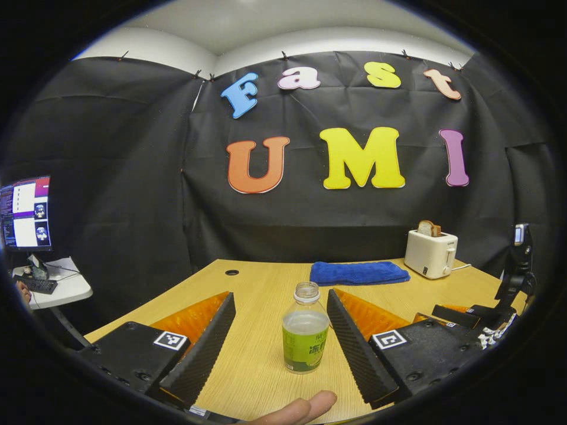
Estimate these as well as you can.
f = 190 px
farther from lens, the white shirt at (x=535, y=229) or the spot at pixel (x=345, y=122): no white shirt in this image
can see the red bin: no
the spot at pixel (x=176, y=104) observed depth: 74.5 centimetres
the tabletop at (x=257, y=296) to the spot at pixel (x=398, y=230) straight line: 58.3 centimetres
